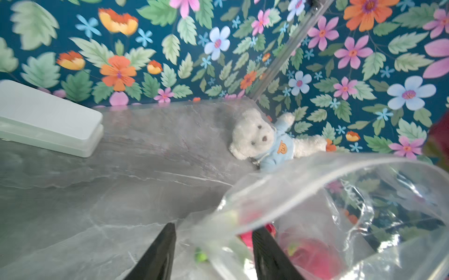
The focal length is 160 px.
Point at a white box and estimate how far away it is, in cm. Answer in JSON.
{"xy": [48, 118], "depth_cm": 25.1}
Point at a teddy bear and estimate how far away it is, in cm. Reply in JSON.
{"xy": [262, 140], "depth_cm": 43.2}
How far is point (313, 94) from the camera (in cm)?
62.7
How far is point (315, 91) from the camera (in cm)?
61.7
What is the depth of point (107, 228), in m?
0.253
